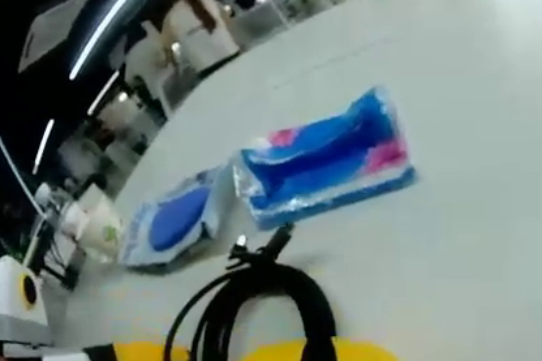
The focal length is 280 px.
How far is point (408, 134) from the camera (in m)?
0.19
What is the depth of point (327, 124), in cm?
24.7
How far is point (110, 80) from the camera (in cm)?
337.8
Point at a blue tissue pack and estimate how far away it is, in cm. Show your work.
Pixel: (343, 159)
Edge pixels: (236, 188), (400, 133)
Apparent size = sqrt((400 - 236)^2 + (188 - 133)^2) = 173 px
Actual size ≈ 13.2 cm
Distance from the camera = focal length * actual size / apparent size = 280 * 13.2 / 173 = 21.4 cm
